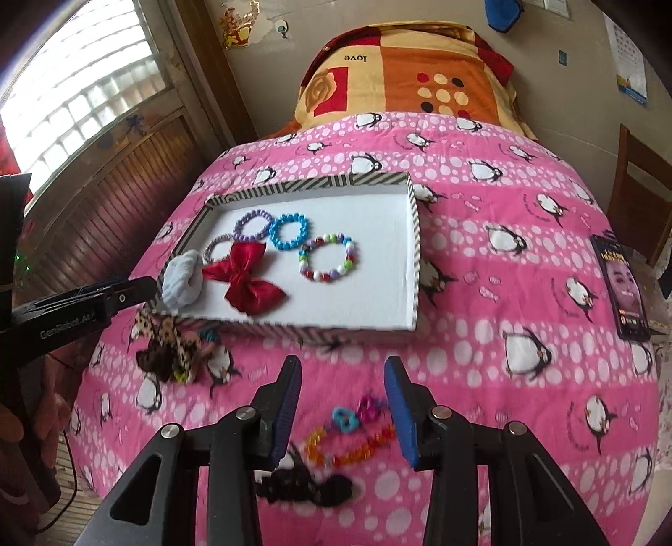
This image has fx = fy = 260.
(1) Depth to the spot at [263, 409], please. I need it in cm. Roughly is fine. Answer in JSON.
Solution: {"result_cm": 8}
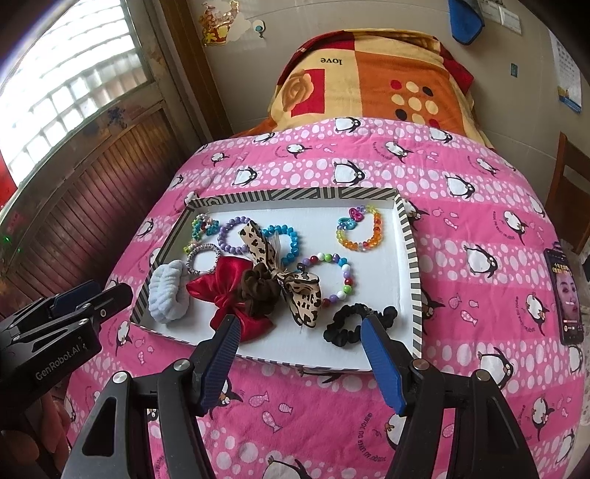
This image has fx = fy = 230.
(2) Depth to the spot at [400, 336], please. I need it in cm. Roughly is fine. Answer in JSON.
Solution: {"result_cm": 20}
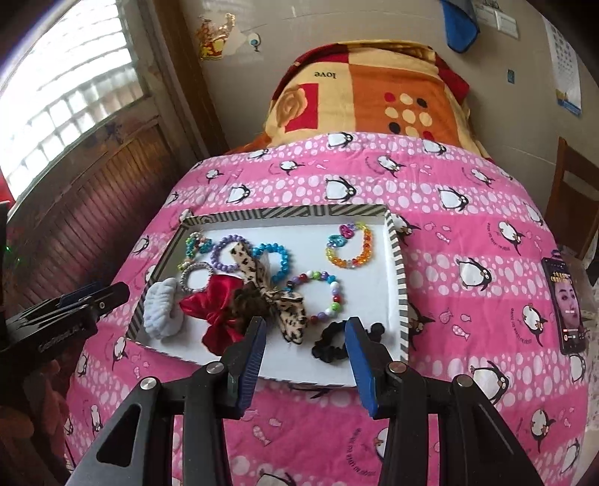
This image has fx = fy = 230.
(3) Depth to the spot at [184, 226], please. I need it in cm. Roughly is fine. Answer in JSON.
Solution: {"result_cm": 36}
